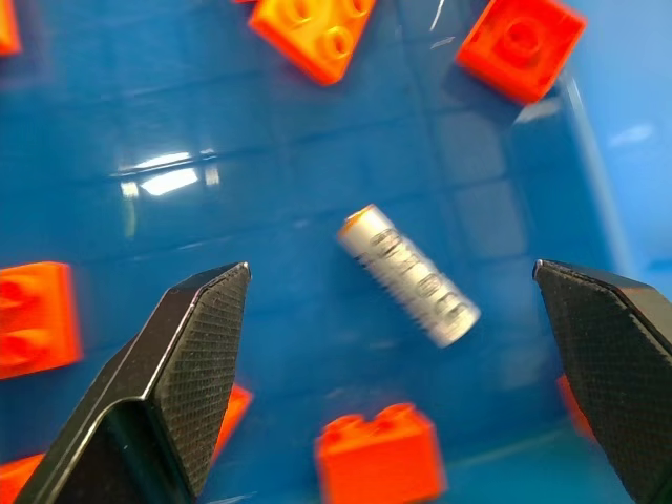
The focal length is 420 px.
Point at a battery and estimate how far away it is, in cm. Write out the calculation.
Pixel: (433, 299)
Edges: (391, 291), (424, 257)
Size in the image = sqrt((424 - 391)^2 + (291 - 257)^2) = 47 px
True size ≈ 1.6 cm
Distance = focal length * true size / size in the image = 420 * 1.6 / 47 = 14.3 cm
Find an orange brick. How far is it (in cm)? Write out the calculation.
Pixel: (383, 461)
Edges: (318, 469), (438, 447)
Size in the image = sqrt((438 - 318)^2 + (469 - 447)^2) = 122 px
True size ≈ 3.7 cm
Distance = focal length * true size / size in the image = 420 * 3.7 / 122 = 12.7 cm
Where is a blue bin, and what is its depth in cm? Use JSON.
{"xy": [169, 151], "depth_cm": 15.7}
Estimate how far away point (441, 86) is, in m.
0.16
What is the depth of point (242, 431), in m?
0.14
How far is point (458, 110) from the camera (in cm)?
15.9
